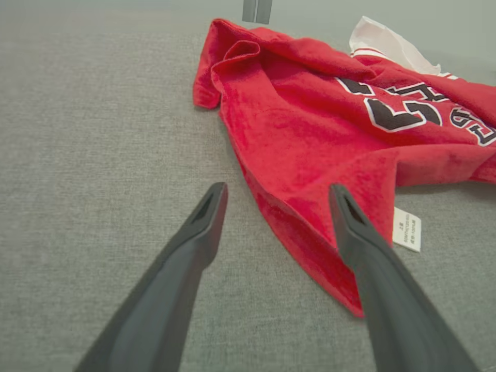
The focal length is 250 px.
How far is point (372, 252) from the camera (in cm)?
7.1
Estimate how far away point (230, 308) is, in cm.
13.1
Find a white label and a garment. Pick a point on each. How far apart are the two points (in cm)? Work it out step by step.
White label: at (406, 233), depth ≈ 17.1 cm
Garment: at (344, 119), depth ≈ 20.8 cm
Gap across the image ≈ 9.2 cm
Depth gap = 20.8 − 17.1 = 3.7 cm
Total distance = √(gap across the image² + depth gap²) = √(9.2² + 3.7²) = 9.9 cm
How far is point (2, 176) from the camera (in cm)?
14.5
